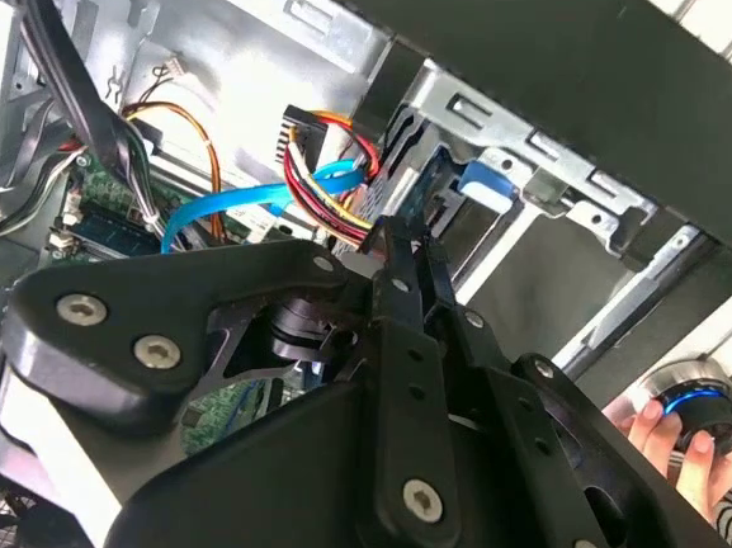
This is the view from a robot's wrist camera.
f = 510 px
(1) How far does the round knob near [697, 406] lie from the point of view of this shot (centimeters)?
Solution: From the viewpoint of this photo, the round knob near [697, 406] is 37.7cm away.
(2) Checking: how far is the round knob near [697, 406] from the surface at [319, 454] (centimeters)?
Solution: The round knob near [697, 406] and the surface at [319, 454] are 40.9cm apart.
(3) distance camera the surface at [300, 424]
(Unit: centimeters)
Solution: The camera sees the surface at [300, 424] at a depth of 7.4cm.
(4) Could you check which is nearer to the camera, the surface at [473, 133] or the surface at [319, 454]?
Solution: For the surface at [473, 133] versus the surface at [319, 454], closer to the camera is the surface at [319, 454].
